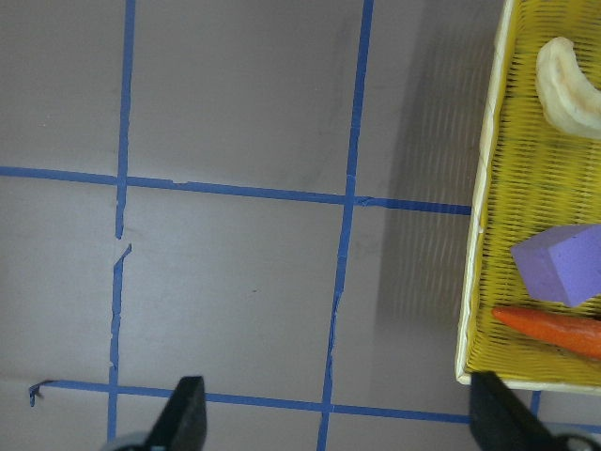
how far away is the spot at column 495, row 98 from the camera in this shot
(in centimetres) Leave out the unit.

38.4

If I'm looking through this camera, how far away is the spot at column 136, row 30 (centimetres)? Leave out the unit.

44.3

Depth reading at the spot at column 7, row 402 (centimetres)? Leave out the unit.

49.5

